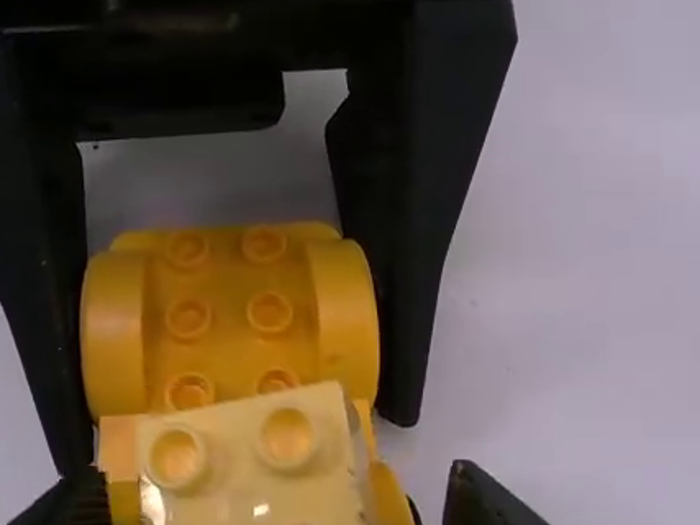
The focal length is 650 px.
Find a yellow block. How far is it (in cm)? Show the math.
Pixel: (197, 317)
Edge pixels: (80, 327), (375, 311)
Size in the image = sqrt((375 - 80)**2 + (327 - 311)**2) = 295 px
Actual size ~ 5.3 cm
Distance = focal length * actual size / size in the image = 650 * 5.3 / 295 = 11.7 cm
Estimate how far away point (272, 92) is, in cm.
14.1
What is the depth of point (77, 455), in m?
0.116
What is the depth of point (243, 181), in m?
0.174
